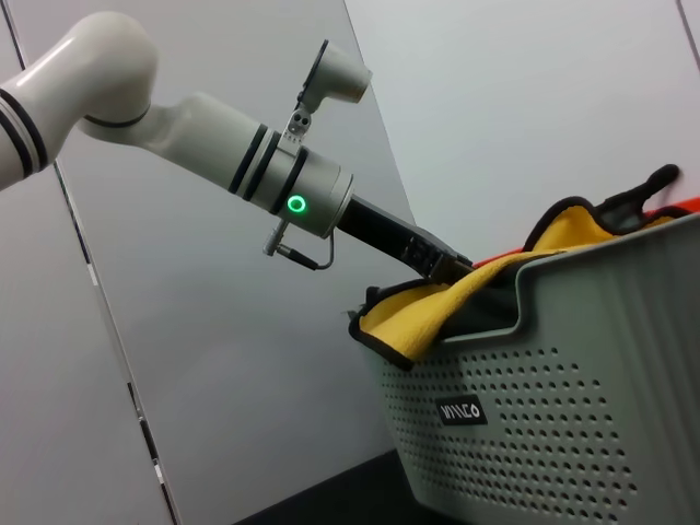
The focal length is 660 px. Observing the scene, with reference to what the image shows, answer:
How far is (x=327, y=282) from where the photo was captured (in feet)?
2.62

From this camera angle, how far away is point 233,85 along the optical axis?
0.79m

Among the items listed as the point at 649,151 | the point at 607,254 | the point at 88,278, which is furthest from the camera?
the point at 88,278

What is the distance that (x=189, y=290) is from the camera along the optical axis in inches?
28.78

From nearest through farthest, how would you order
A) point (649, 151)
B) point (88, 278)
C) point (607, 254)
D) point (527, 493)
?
point (607, 254) < point (527, 493) < point (649, 151) < point (88, 278)

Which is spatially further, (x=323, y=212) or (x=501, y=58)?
(x=501, y=58)

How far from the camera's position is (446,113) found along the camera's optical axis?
2.553 feet

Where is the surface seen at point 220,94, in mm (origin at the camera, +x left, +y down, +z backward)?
(161, -201, -784)

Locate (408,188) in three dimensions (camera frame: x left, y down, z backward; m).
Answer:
(-0.067, -0.100, -0.866)

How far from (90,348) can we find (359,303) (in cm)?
30.7

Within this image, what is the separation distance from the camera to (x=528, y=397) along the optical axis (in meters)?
0.41

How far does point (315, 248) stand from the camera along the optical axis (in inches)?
31.50

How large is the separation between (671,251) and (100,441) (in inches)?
22.14

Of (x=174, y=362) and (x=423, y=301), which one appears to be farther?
(x=174, y=362)

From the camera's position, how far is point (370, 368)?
59.3cm

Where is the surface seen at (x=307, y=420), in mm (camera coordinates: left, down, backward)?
(56, 178, -758)

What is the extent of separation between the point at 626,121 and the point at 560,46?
0.332ft

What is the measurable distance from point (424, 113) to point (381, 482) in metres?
0.43

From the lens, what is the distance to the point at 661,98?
567mm

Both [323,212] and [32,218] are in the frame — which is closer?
[323,212]

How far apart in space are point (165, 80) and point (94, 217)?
0.589ft

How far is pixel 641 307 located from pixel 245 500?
1.685 ft

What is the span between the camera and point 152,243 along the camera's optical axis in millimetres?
724
